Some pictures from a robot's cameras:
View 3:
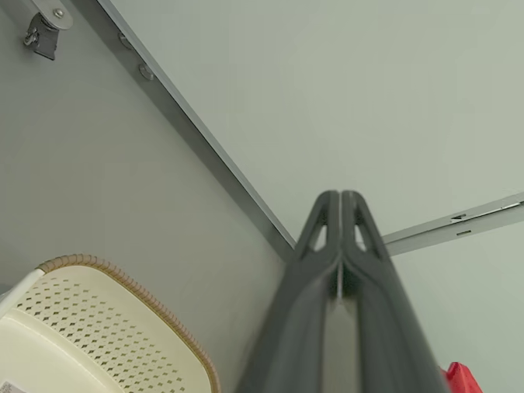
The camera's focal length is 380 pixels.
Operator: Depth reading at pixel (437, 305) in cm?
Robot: The z-distance from the camera to pixel (437, 305) is 103.2 cm.
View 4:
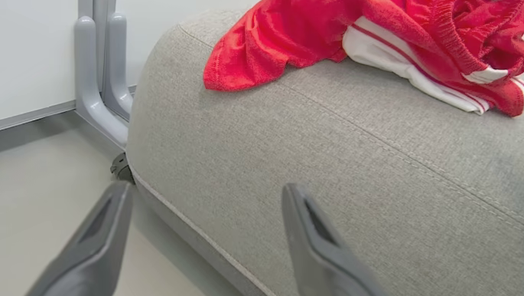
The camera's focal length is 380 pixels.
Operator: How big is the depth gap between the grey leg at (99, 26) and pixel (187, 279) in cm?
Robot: Relative to the camera, the grey leg at (99, 26) is deeper than pixel (187, 279) by 11.5 cm.
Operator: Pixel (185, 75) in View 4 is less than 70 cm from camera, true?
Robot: Yes.
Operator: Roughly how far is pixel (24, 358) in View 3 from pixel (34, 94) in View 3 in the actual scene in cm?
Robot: The distance from pixel (24, 358) in View 3 to pixel (34, 94) in View 3 is 37.3 cm.
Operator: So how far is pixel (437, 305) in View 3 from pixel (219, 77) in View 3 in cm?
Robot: The estimated distance from pixel (219, 77) in View 3 to pixel (437, 305) in View 3 is 84.6 cm.
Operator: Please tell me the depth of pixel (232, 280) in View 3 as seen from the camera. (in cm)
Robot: The range from the camera to pixel (232, 280) in View 3 is 85.9 cm.
